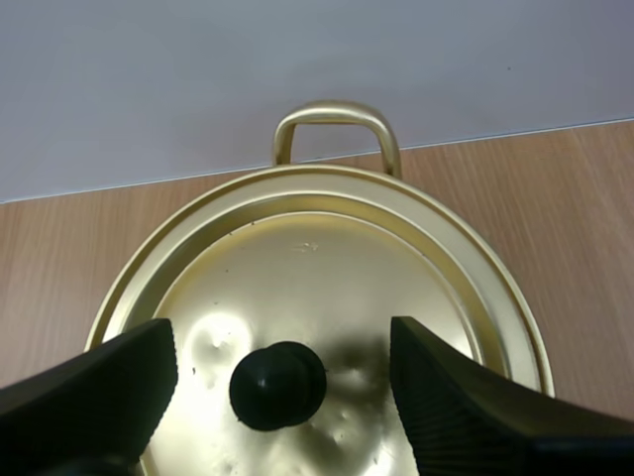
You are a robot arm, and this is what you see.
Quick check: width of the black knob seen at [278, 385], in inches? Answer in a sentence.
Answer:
The real width of the black knob seen at [278, 385] is roughly 1.3 inches.
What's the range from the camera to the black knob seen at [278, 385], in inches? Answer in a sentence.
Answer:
The image puts the black knob seen at [278, 385] at a depth of 4.5 inches.
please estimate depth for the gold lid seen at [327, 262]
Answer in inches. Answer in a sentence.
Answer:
From where the picture was taken, the gold lid seen at [327, 262] is about 6.0 inches away.
